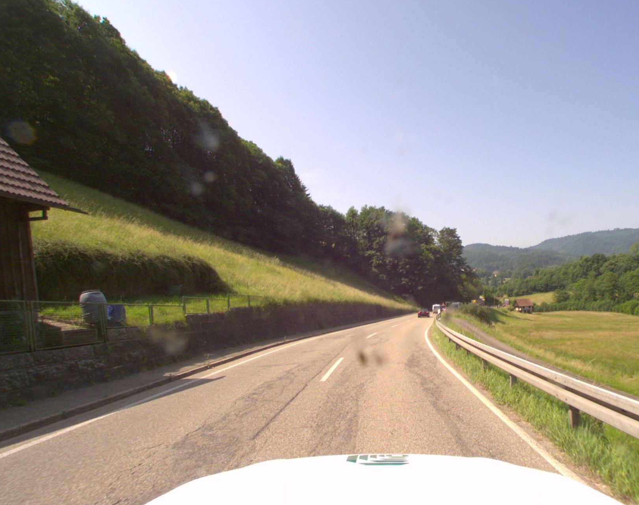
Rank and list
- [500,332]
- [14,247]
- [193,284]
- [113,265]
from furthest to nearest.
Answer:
[500,332]
[193,284]
[113,265]
[14,247]

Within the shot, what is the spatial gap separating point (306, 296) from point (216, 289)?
809cm

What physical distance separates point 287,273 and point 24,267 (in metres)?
32.4

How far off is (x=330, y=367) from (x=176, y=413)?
457 centimetres

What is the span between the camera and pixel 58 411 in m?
6.36

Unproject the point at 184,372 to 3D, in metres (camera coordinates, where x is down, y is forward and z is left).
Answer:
(3.07, 9.97, 3.39)

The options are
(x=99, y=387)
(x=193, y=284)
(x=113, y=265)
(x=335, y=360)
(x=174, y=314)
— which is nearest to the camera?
(x=99, y=387)

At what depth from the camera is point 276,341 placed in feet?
63.8

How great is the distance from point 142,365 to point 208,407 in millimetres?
4911

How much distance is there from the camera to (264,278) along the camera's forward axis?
93.5 ft

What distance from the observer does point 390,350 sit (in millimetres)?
13020

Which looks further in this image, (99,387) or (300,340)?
(300,340)

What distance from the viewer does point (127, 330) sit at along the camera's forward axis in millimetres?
10346

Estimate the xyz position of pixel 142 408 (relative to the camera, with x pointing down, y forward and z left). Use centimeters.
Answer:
(261, 658, 294)

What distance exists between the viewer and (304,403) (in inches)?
245

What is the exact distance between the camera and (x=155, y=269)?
59.9ft

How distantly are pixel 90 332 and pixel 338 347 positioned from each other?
868 cm

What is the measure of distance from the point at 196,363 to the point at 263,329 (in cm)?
881

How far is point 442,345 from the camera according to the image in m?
13.2

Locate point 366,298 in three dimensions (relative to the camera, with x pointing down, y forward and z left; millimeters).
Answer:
(5895, 49125, -6330)

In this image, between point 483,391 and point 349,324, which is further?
point 349,324

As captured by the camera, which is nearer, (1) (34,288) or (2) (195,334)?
(1) (34,288)

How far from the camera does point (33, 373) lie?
23.8 ft
